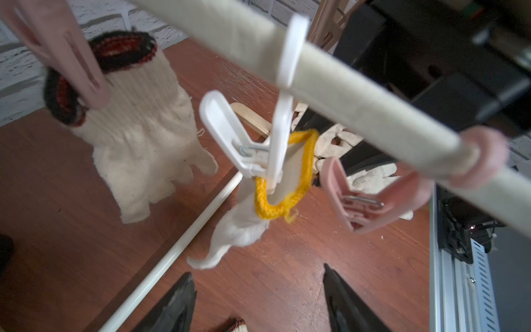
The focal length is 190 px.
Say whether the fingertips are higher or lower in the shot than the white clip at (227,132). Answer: Lower.
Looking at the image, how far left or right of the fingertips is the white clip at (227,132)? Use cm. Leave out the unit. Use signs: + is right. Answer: -1.5
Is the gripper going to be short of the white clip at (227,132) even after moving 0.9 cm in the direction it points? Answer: Yes.
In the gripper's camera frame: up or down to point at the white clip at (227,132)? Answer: up
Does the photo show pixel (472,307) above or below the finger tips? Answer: Below.
